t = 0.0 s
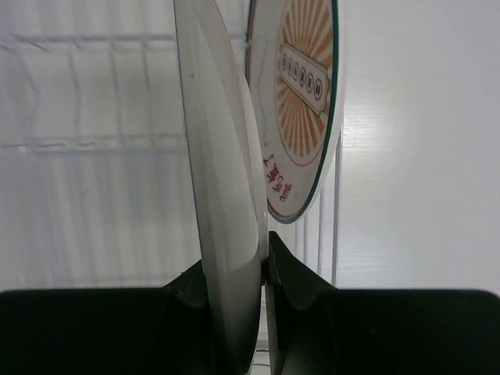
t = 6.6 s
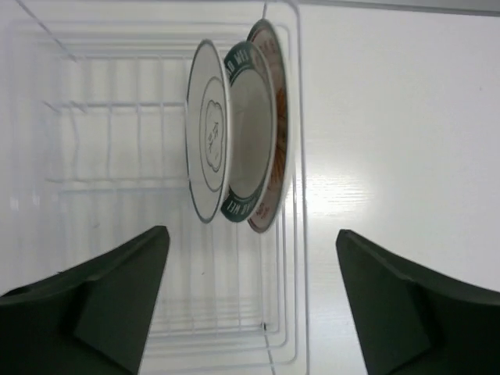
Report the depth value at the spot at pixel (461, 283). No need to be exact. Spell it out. Eight centimetres
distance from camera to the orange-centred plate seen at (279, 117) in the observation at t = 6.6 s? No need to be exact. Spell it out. Twenty-four centimetres
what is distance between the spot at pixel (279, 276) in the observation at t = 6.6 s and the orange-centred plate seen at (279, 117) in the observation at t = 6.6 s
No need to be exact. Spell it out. Twenty-five centimetres
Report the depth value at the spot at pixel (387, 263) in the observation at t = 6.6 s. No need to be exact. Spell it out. Ten centimetres
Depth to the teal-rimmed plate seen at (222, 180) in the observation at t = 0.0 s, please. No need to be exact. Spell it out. Eight centimetres
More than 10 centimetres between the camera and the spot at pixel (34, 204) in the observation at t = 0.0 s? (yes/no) Yes
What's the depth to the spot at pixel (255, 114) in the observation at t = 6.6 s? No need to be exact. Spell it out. Twenty-eight centimetres
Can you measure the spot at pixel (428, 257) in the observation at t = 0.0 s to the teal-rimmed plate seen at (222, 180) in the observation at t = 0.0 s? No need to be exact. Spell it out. Thirty-eight centimetres
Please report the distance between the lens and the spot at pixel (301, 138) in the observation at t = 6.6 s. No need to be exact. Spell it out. Forty-three centimetres
